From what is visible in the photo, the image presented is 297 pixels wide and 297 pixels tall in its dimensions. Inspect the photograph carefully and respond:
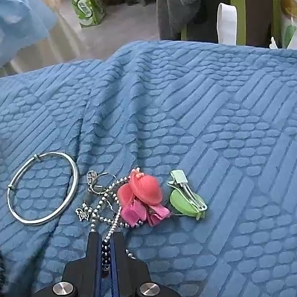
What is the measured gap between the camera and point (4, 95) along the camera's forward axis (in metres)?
0.287

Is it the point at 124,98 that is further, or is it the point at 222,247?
the point at 124,98

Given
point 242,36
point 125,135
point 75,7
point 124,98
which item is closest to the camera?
point 125,135

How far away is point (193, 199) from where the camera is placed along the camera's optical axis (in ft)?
0.527

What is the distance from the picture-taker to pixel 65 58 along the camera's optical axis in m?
0.858

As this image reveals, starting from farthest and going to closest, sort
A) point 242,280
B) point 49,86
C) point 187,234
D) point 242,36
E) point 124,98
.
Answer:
point 242,36 → point 49,86 → point 124,98 → point 187,234 → point 242,280

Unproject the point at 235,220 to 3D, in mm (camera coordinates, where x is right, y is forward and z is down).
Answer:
(60, 157, 46)

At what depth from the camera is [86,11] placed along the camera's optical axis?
124.3 centimetres

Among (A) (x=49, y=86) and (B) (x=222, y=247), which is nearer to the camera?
(B) (x=222, y=247)

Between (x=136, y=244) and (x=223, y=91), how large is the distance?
162mm

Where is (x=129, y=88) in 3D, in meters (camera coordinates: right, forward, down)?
(-0.017, 0.237, -0.058)

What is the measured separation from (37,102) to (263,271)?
269mm

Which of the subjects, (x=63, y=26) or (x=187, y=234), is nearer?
(x=187, y=234)

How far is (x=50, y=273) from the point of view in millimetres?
142

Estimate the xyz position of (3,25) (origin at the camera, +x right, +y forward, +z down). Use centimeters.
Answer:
(-35.4, 51.4, -33.5)

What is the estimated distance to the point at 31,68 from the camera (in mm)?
678

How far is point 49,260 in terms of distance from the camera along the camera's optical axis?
0.485 feet

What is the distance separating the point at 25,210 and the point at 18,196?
0.017 m

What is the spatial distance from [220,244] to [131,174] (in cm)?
7.4

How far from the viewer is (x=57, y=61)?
0.829 m

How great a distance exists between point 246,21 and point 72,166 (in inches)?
24.14

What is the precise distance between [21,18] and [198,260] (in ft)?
2.225

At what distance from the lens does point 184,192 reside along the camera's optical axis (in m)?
0.164
